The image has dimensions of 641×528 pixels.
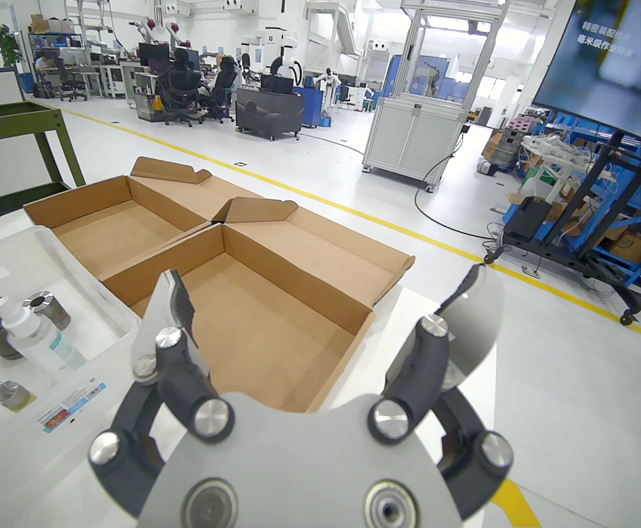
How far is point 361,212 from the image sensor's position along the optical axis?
212.7cm

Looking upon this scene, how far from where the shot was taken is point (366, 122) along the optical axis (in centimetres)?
701.5

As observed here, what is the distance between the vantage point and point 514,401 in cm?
95.5

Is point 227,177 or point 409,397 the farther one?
point 227,177

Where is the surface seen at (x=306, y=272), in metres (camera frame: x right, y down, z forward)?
(-0.010, 0.028, 0.390)

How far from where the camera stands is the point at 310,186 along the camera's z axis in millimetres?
2466

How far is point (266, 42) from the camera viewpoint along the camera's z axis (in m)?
3.543

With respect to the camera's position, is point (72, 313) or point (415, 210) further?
point (415, 210)

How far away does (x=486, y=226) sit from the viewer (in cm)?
229.2

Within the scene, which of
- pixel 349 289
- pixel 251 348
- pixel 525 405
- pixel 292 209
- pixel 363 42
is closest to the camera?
pixel 251 348

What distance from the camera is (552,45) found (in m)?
3.962

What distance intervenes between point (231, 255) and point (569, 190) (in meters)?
2.975

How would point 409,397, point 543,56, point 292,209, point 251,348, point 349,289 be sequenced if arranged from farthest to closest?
point 543,56
point 292,209
point 349,289
point 251,348
point 409,397

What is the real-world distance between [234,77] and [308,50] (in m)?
3.069

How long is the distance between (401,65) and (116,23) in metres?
6.715

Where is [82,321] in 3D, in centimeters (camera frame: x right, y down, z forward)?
(-34.3, 9.9, 34.6)

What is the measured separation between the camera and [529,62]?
15.134ft

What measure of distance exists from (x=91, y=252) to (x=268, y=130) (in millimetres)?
3892

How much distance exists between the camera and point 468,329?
0.084 meters

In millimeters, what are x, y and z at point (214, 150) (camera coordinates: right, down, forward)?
(-1245, -1351, 3056)

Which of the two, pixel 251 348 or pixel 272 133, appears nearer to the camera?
pixel 251 348

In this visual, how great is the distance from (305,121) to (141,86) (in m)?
3.071

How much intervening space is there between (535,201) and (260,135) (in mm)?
3897
